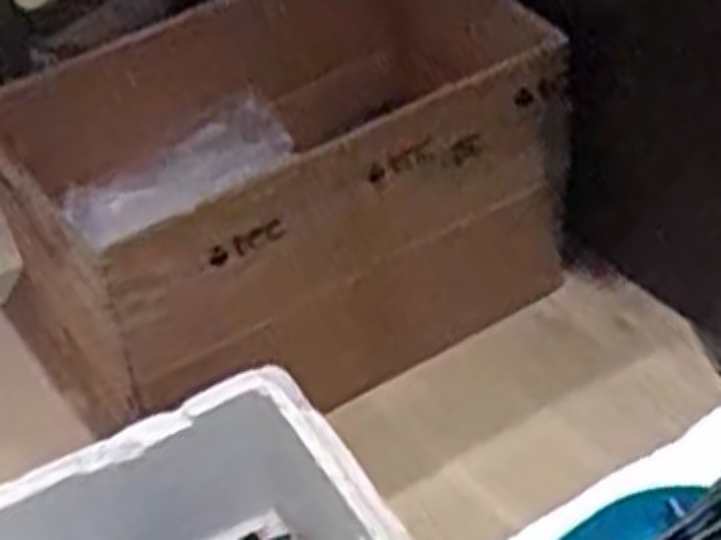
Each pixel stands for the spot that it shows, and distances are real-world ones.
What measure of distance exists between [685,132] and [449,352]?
0.281 metres

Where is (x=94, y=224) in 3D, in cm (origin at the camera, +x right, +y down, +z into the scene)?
(-22.9, -3.9, 116.5)

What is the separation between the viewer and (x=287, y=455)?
3.471 feet

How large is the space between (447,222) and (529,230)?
9.8 cm

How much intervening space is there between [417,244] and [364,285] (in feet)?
0.184

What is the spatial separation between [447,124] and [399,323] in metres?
0.197

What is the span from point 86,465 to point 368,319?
0.978 ft

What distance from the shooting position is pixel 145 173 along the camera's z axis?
121.2 centimetres

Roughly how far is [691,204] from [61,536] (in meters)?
0.623

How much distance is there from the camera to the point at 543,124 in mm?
1149

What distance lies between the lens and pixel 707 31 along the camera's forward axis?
1129mm

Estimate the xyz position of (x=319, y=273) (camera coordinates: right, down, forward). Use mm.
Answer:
(-33, 3, 1095)

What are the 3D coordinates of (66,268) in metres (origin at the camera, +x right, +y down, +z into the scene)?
(-0.279, -0.001, 1.274)

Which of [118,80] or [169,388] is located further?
[118,80]

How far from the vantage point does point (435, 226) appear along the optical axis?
1144 millimetres

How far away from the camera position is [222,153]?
1.190 m

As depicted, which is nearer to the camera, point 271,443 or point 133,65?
point 271,443

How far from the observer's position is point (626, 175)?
1.215 meters

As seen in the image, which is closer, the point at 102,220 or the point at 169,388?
the point at 169,388

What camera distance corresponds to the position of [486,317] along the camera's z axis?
124.0 centimetres

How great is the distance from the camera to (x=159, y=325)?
1033 millimetres
